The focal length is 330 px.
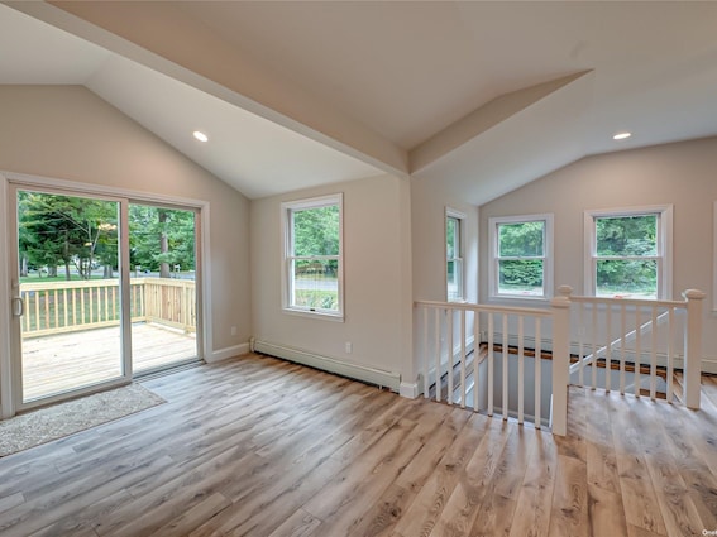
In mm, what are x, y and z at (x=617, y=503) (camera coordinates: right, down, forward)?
(1412, 1287, 1871)

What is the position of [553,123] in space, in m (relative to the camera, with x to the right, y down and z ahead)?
(1.84, -1.38, 3.21)

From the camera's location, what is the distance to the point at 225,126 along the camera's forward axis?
3.17 m

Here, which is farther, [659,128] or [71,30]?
[659,128]

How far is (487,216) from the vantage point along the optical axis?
17.8 ft

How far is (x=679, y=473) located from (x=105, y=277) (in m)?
5.00

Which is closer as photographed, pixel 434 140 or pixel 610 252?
pixel 434 140

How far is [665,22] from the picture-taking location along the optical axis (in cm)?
202

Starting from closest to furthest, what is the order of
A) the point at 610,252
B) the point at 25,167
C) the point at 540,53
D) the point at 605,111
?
the point at 540,53 → the point at 25,167 → the point at 605,111 → the point at 610,252

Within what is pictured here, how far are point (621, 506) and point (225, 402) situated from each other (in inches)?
117

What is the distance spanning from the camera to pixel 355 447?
238 centimetres

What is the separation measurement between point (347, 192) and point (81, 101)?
2788mm

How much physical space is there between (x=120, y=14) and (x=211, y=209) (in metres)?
3.12

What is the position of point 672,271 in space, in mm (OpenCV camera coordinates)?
(3872, 29, 4272)

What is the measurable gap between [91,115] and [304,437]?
3.69 meters

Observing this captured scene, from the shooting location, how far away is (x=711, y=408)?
3.04 meters

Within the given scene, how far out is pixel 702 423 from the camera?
2.75 meters

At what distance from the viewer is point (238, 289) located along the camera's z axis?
4631 mm

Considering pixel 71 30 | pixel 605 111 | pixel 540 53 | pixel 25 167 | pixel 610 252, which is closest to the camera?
pixel 71 30

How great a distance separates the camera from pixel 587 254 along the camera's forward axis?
4.74 m

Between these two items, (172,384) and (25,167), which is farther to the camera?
(172,384)

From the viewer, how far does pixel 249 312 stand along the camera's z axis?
4.80m

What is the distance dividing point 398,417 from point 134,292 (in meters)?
3.17
